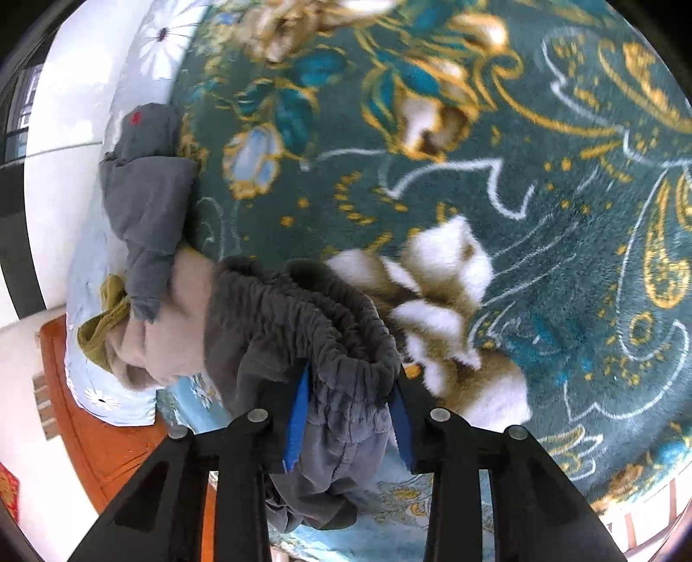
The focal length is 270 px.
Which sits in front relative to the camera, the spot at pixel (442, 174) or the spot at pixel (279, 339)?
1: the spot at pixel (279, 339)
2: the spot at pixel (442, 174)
2
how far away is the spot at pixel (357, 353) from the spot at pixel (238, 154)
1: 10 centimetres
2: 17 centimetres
2
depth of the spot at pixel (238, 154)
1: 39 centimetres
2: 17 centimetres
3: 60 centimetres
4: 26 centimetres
2
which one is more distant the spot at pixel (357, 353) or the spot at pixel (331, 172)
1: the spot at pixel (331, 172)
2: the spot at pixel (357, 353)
1
